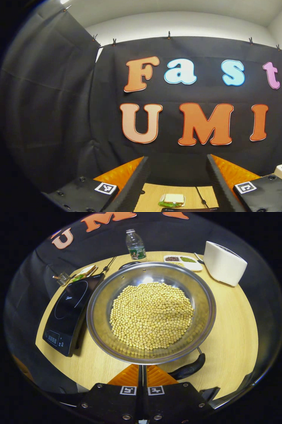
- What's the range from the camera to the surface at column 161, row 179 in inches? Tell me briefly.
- Roughly 27 inches from the viewpoint.
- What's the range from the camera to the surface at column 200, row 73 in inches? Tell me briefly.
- Roughly 27 inches from the viewpoint.
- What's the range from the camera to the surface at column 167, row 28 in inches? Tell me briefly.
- Roughly 66 inches from the viewpoint.
